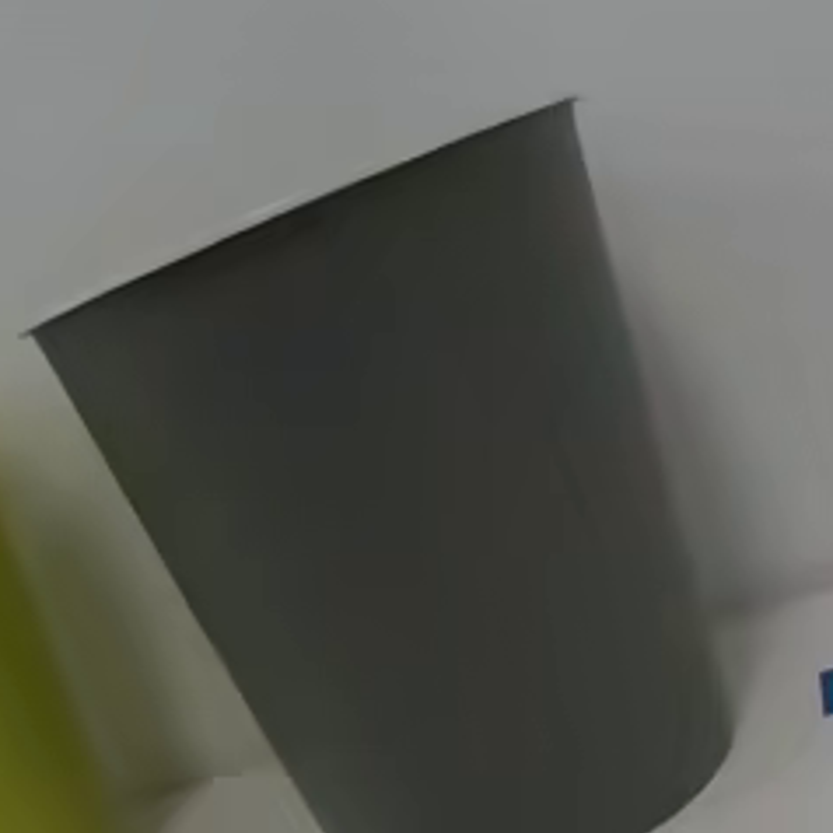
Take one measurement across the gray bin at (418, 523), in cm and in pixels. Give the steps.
Actual span ≈ 16.4 cm
Edges: (199, 620), (652, 424)
Apparent span = √((652 − 199)² + (620 − 424)²) = 494 px
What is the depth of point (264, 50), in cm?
55.3
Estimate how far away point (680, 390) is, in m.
0.572
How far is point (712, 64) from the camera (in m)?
0.528
